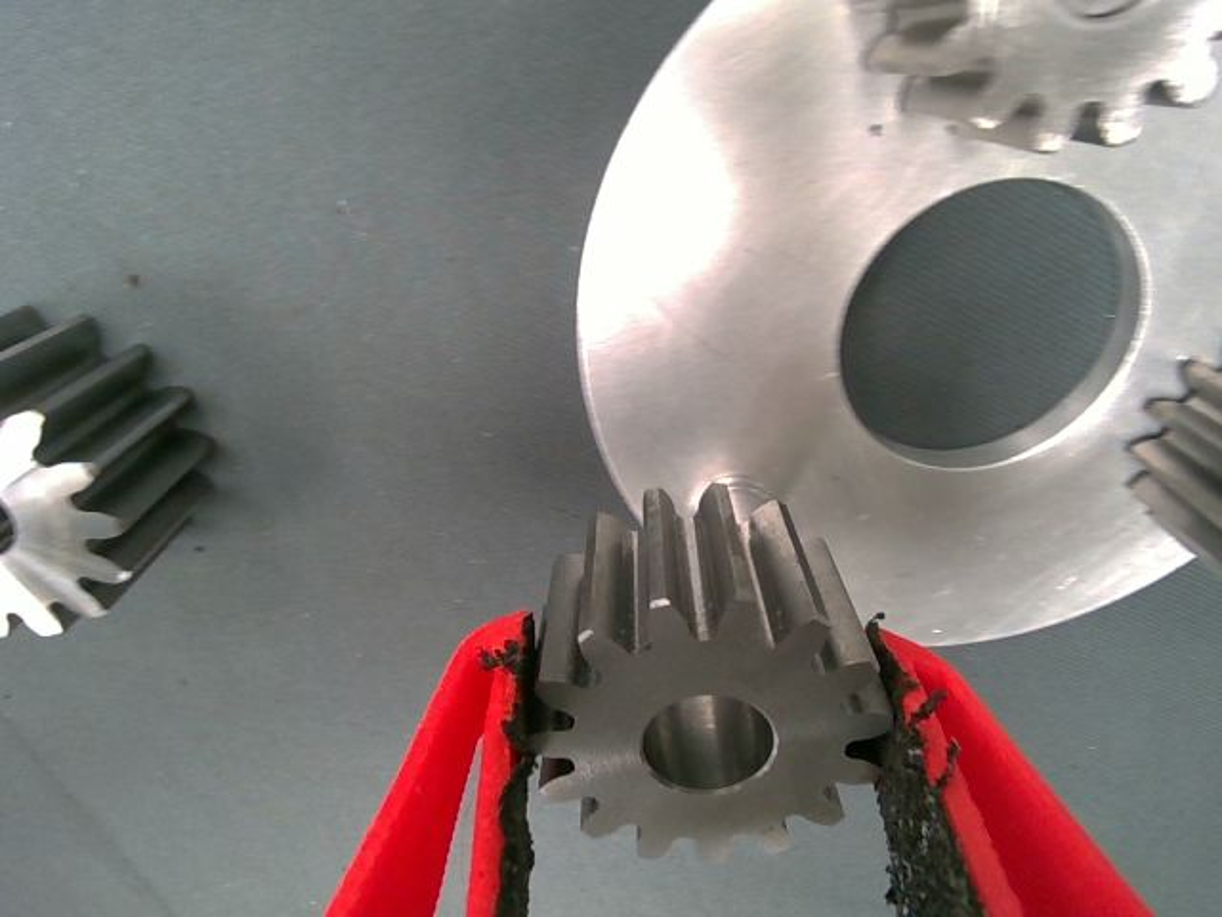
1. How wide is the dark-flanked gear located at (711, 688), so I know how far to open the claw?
approx. 3.6 centimetres
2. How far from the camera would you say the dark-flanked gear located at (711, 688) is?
approx. 8.0 centimetres
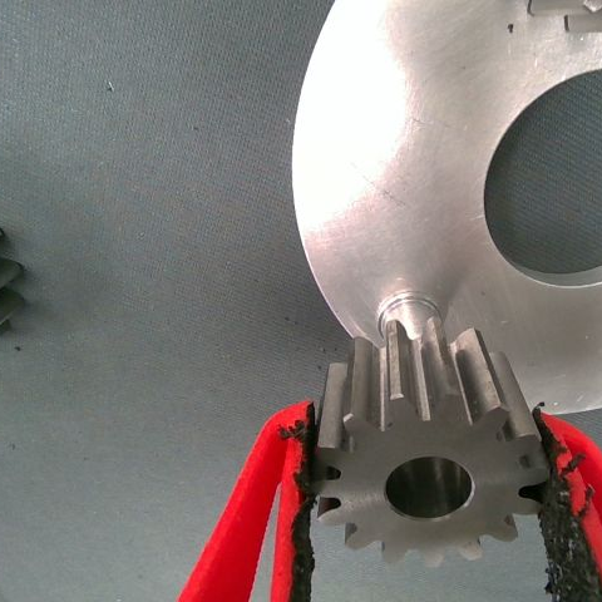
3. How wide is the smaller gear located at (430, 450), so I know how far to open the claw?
approx. 3.7 centimetres
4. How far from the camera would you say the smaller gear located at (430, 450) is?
approx. 8.1 centimetres
